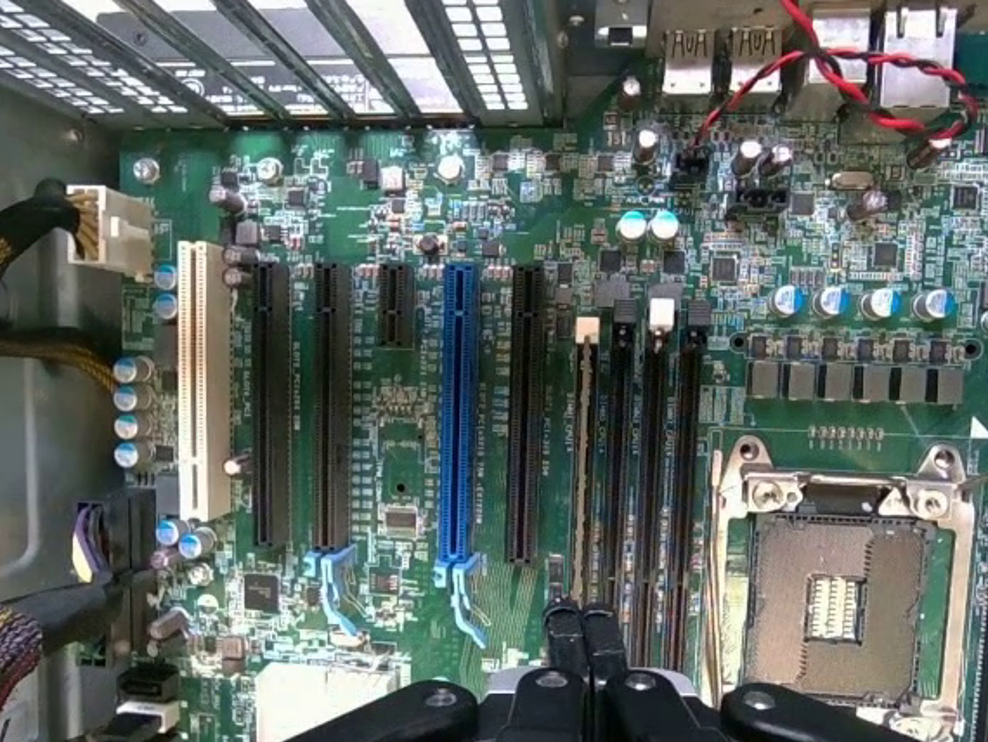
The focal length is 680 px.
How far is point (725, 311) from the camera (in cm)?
20.4
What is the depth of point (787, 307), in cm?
19.4
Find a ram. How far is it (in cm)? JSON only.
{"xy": [581, 468], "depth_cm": 20.7}
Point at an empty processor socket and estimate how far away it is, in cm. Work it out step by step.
Location: (834, 609)
Opposite edges: (748, 599), (916, 614)
Size in the image = sqrt((916 - 748)**2 + (614 - 599)**2) = 169 px
Actual size ~ 4.9 cm
Distance from the camera = focal length * actual size / size in the image = 680 * 4.9 / 169 = 19.7 cm
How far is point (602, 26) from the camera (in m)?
0.176
